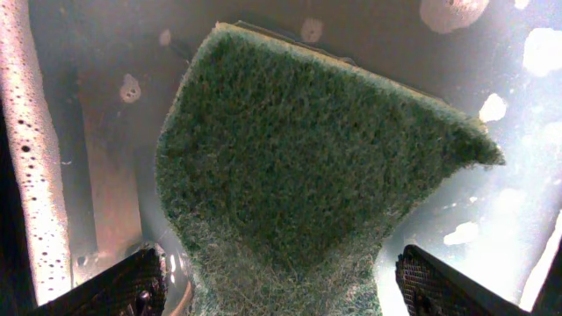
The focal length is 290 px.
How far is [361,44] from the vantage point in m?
0.077

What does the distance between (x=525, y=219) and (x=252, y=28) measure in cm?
11.1

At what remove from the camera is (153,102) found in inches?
2.98

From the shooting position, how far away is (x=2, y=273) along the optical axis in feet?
0.293

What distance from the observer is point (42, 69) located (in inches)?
2.87

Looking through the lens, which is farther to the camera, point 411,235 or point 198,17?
point 411,235

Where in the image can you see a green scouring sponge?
(307, 167)

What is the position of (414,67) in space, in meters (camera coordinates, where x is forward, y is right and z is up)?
(0.080, 0.037, 0.026)

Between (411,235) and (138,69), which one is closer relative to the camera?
(138,69)

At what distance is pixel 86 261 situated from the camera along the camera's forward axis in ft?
0.295

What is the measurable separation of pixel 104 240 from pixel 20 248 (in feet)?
0.084

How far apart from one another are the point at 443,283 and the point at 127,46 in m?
0.099

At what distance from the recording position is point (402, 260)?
0.309 feet

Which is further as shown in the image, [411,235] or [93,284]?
[411,235]

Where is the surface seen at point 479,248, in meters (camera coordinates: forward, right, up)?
(0.101, 0.070, -0.032)

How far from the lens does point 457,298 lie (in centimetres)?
6.6

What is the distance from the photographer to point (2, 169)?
79 mm
